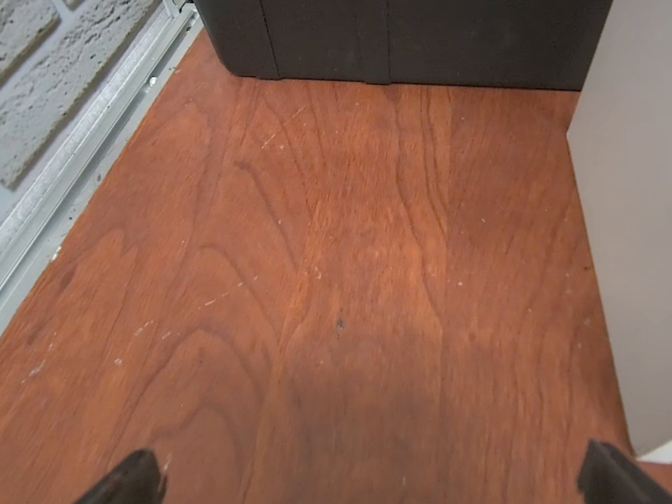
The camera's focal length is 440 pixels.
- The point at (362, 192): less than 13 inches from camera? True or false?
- true
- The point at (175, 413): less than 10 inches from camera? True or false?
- true
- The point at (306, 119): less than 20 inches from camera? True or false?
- true
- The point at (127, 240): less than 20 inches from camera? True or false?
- true
